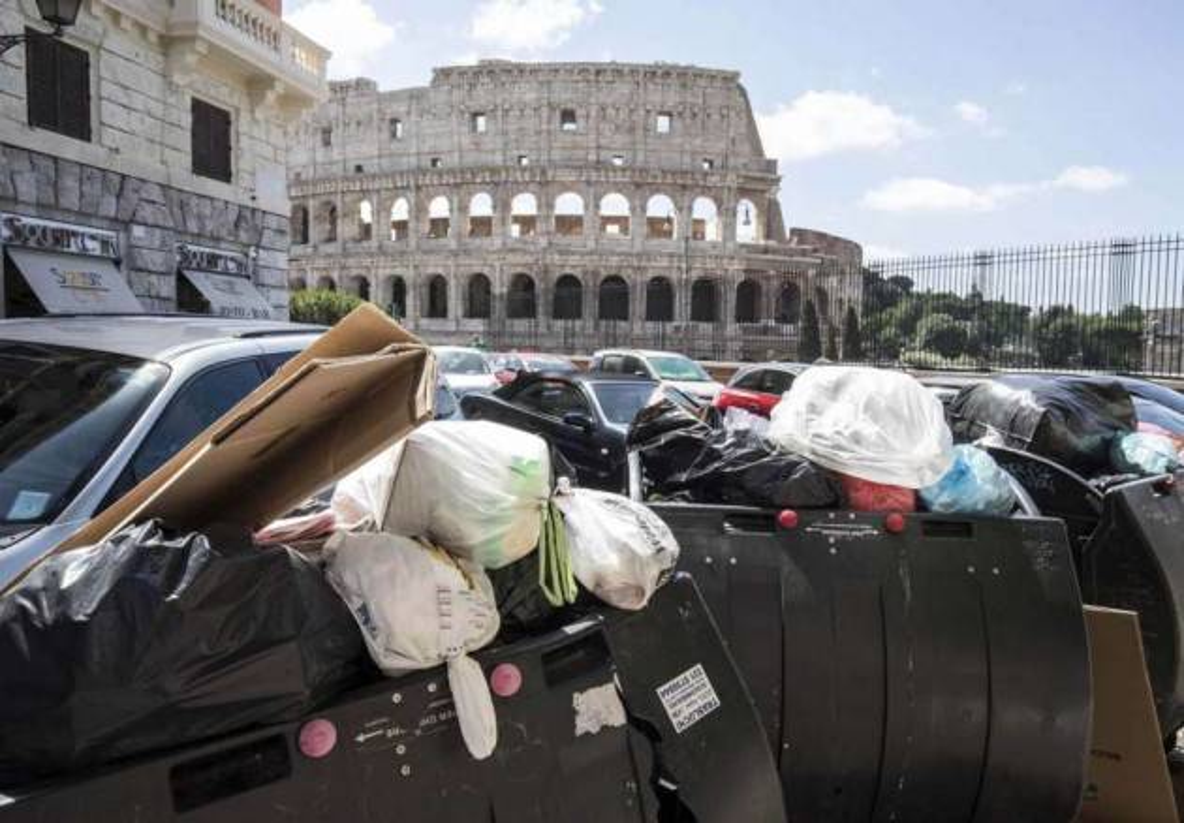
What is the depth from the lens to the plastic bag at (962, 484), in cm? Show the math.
Edges: (919, 495), (1017, 495)
Physical size parallel to the image plane ~ 35.7 cm
Apparent size = 1017 - 919 = 98 px
Focal length ~ 960 px
Depth = focal length * physical size / apparent size = 960 * 35.7 / 98 = 349.7 cm
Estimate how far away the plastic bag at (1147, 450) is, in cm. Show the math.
Edges: (1111, 454), (1183, 455)
Physical size parallel to the image plane ~ 35.5 cm
Apparent size = sqrt((1183 - 1111)**2 + (455 - 454)**2) = 72 px
Depth = focal length * physical size / apparent size = 960 * 35.5 / 72 = 473.3 cm
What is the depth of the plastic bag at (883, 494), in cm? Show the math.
Edges: (842, 490), (916, 506)
Physical size parallel to the image plane ~ 27.1 cm
Apparent size = sqrt((916 - 842)**2 + (506 - 490)**2) = 76 px
Depth = focal length * physical size / apparent size = 960 * 27.1 / 76 = 342.3 cm
